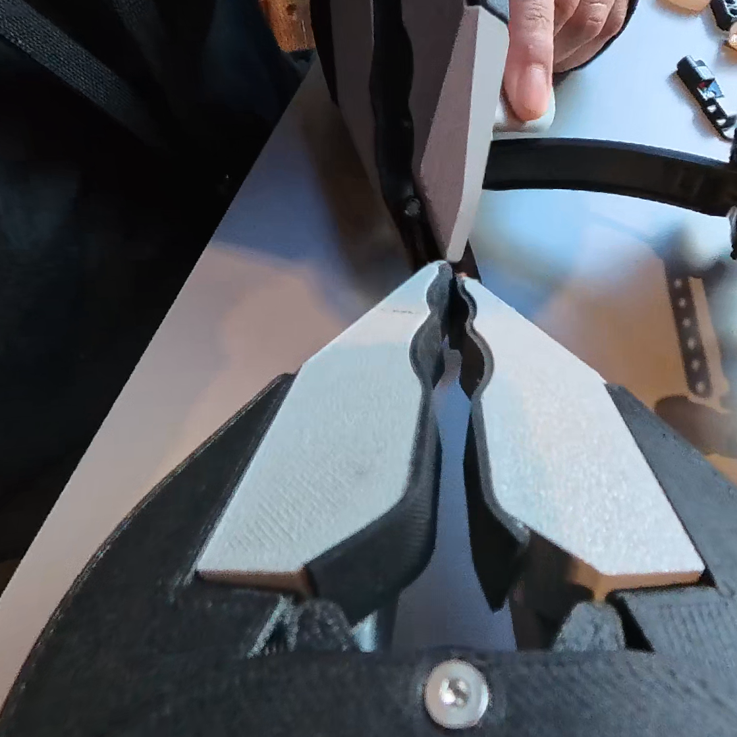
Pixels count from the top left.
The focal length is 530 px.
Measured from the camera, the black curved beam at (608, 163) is 15.1 centimeters away.
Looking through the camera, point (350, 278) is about 18.8 centimeters away.
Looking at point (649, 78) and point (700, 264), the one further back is point (649, 78).
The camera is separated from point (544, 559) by 6.7 centimeters.
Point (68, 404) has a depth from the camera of 21.2 centimeters.
